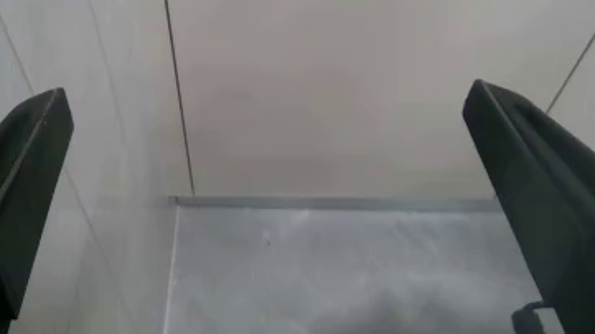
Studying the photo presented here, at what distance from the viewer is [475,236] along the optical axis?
2.709 ft

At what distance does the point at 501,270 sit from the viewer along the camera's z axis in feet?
2.63

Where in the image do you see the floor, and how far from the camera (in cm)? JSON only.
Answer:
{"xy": [366, 285], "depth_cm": 76.3}

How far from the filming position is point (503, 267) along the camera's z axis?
2.633 feet

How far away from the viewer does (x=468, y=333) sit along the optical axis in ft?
2.45

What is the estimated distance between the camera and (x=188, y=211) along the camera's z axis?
0.79 meters
